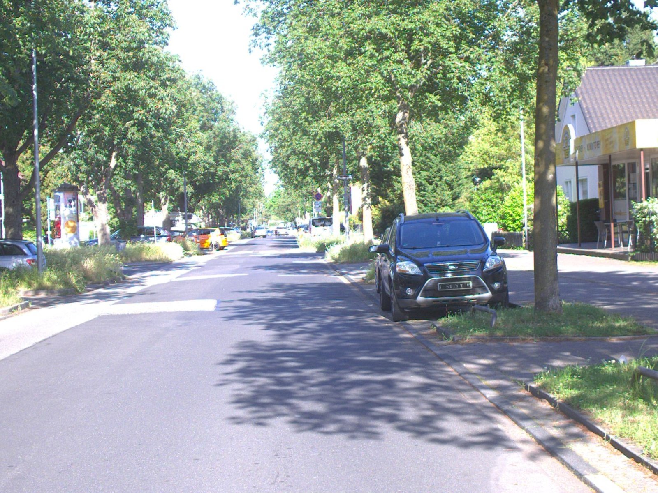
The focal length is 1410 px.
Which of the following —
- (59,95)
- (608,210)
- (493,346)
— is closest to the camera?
(493,346)

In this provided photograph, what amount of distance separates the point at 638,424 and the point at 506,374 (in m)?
4.34

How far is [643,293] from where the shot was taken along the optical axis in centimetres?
2346

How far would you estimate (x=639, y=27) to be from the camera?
20.8 meters

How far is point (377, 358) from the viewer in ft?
52.2

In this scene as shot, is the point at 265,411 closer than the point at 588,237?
Yes

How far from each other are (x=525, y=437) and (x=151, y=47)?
3311cm

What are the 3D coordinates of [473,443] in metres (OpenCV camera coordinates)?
(1.00, 1.35, 9.78)

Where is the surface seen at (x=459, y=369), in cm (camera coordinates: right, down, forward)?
(136, 128, 1481)

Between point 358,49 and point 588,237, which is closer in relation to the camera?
point 358,49

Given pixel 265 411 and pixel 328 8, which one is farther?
pixel 328 8

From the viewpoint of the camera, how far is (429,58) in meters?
37.6

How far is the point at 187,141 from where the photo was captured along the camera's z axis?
73.4 m

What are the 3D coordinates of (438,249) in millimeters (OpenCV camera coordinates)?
(1710, 48, 22050)

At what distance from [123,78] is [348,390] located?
96.5 feet

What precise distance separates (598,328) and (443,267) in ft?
15.9

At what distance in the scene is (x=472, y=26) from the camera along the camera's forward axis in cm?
3586

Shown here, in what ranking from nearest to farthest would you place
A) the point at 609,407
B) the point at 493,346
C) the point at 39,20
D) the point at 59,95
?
the point at 609,407, the point at 493,346, the point at 39,20, the point at 59,95

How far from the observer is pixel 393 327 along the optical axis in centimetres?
2059

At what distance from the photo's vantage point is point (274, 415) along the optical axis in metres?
11.0

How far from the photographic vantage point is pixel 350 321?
71.0 feet

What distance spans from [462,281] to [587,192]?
119ft

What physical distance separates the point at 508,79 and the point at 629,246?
27.2ft
